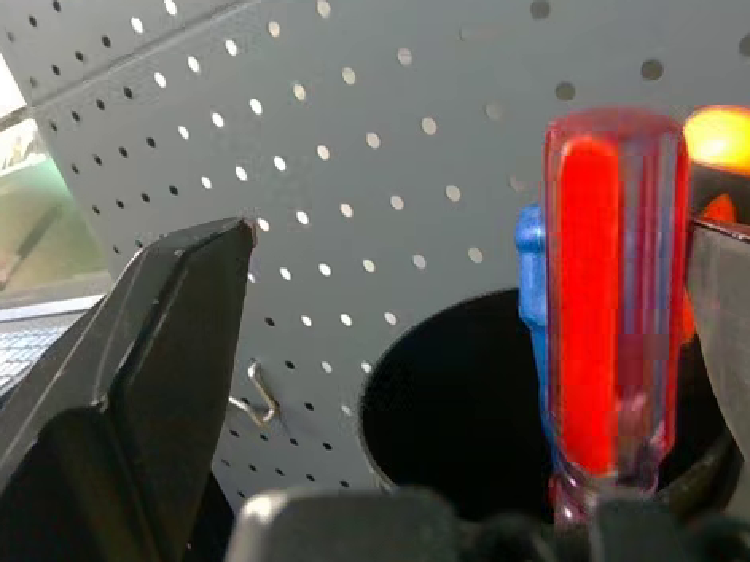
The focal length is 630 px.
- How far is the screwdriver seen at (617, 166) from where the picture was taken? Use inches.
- Approximately 3.6 inches.
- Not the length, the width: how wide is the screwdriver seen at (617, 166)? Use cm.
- roughly 2.1 centimetres
